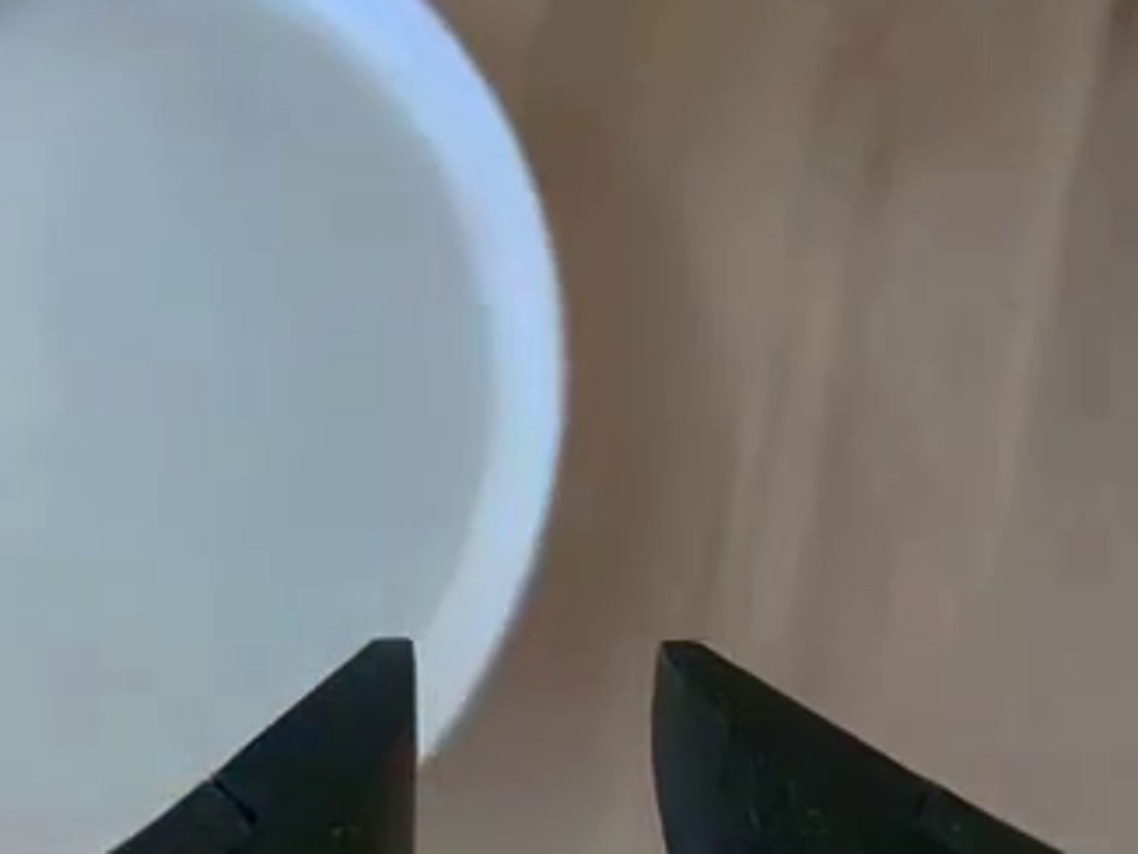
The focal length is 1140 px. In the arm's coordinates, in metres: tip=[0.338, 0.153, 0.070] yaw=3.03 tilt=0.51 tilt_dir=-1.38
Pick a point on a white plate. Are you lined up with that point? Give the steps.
White plate: at (29, 344)
Where the gripper would land: (590, 676)
Error right in the image: about -0.099 m
Error up in the image: about 0.060 m
Image right, in the arm's axes = (cos(yaw), sin(yaw)) = (cos(3.03), sin(3.03)) = (-0.994, 0.111)
Image up, in the arm's axes = (-sin(yaw), cos(yaw)) = (-0.111, -0.994)
Move = error right * image right + error up * image up = -0.099 * (-0.994, 0.111) + 0.060 * (-0.111, -0.994) = (0.092, -0.071) m
Target = tip + move = (0.338, 0.153) + (0.092, -0.071) = (0.430, 0.082) m
Distance to move = sqrt(0.092^2 + (-0.071)^2) = 0.116 m
Lined up (within 0.02 m)? 0.116 >= 0.02, so no
